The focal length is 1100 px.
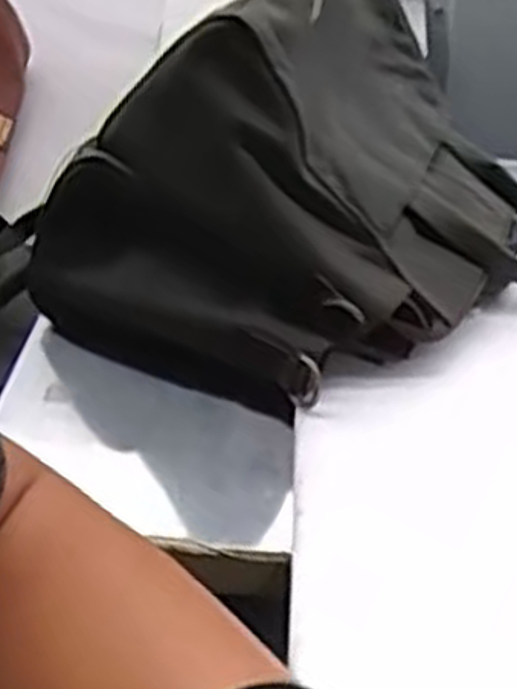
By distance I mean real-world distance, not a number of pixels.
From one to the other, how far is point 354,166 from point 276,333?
107 mm

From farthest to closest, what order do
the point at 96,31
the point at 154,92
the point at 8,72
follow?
the point at 96,31 > the point at 8,72 > the point at 154,92

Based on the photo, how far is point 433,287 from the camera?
1.988 ft

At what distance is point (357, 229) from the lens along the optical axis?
59.3cm

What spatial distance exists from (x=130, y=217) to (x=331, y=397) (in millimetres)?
146

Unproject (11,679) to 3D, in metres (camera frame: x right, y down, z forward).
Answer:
(-0.077, 0.105, 0.344)

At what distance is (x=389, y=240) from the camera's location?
1.961ft

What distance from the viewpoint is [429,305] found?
59.8 centimetres

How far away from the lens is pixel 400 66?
2.444 ft

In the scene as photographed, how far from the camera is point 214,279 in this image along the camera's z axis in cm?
59.6

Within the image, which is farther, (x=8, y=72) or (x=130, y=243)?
(x=8, y=72)

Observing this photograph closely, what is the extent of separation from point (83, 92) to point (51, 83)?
32mm

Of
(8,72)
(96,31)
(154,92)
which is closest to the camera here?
(154,92)

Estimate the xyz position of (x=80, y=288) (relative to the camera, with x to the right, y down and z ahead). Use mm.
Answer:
(-99, -30, 630)

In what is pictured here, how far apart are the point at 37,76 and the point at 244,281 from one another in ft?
1.961

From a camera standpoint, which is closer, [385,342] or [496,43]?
[385,342]

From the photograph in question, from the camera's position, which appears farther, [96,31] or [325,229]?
[96,31]

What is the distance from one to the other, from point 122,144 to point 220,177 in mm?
57

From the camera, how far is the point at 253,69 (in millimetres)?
568

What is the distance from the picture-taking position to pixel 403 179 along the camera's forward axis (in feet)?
2.090

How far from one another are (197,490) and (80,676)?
0.205m

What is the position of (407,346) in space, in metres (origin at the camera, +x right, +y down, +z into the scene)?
(0.081, 0.002, 0.598)

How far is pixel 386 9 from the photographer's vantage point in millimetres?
754
